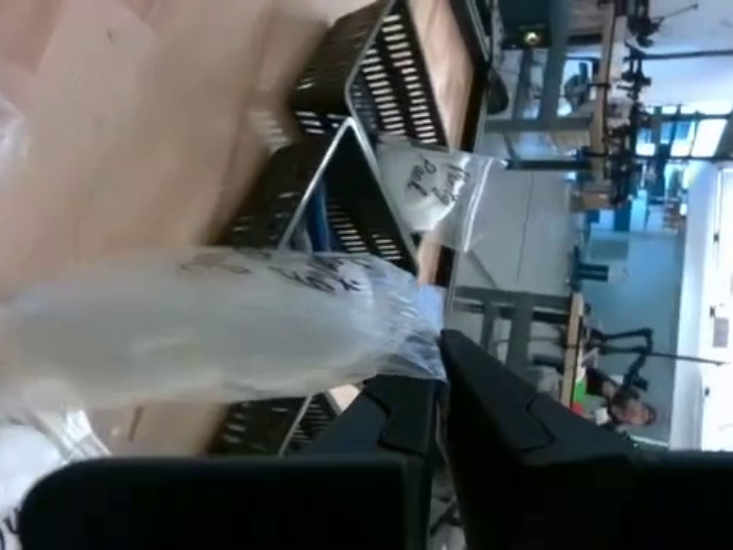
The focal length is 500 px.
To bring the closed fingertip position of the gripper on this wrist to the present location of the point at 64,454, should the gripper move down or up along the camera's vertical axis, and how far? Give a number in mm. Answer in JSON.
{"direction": "down", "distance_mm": 48}

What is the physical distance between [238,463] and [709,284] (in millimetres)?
4324

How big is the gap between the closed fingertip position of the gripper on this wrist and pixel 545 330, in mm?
3325

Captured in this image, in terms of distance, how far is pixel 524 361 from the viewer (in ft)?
10.214

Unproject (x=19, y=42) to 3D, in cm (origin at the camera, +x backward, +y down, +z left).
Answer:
(-18.2, -8.2, 12.2)

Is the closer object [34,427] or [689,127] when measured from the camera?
[34,427]

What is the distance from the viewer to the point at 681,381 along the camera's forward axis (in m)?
3.461

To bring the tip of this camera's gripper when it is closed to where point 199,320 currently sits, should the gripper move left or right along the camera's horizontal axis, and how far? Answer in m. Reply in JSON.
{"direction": "left", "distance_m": 0.049}

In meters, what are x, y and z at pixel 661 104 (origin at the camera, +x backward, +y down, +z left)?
(-3.572, -1.275, -2.214)

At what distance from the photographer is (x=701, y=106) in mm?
3494

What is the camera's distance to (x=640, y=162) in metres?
3.498

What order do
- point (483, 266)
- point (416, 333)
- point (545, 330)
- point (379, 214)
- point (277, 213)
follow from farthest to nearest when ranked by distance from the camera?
point (483, 266), point (545, 330), point (379, 214), point (277, 213), point (416, 333)

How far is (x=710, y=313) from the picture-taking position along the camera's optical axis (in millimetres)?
3487

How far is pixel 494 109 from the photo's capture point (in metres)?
0.668

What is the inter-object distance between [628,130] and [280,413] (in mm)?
3429

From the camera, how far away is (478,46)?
0.600 metres

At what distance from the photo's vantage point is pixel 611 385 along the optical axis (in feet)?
10.672

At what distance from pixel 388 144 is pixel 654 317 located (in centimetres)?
382.0

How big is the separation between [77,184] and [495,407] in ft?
0.647

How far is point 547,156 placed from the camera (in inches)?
141.11

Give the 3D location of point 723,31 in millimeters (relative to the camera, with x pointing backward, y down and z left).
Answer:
(-3312, -1713, -2509)

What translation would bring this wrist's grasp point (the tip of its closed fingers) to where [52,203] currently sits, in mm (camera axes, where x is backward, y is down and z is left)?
(-89, -45, 137)

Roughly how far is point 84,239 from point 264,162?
11.9 centimetres

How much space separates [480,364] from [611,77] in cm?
359.1

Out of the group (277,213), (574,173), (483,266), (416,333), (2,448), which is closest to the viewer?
(416,333)

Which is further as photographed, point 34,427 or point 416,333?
point 34,427
